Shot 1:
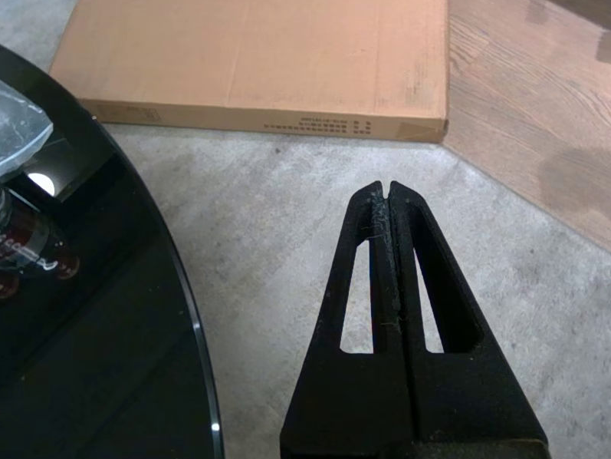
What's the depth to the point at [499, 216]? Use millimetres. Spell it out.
Eight hundred eight millimetres

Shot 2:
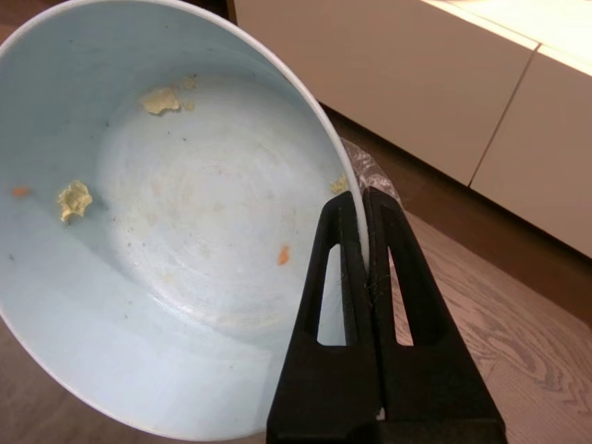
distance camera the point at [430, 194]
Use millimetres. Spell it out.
Nine hundred thirty-nine millimetres

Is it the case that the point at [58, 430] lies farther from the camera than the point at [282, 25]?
No

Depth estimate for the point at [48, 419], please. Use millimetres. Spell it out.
Seven hundred twenty-one millimetres

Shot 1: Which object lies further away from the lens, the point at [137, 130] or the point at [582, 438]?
The point at [137, 130]

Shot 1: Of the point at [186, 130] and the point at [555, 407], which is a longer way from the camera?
The point at [186, 130]

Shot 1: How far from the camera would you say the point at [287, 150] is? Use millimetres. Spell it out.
Eight hundred ninety-seven millimetres

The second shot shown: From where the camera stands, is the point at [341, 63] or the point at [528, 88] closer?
The point at [528, 88]

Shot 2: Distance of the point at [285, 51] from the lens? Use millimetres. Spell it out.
Nine hundred twenty-three millimetres

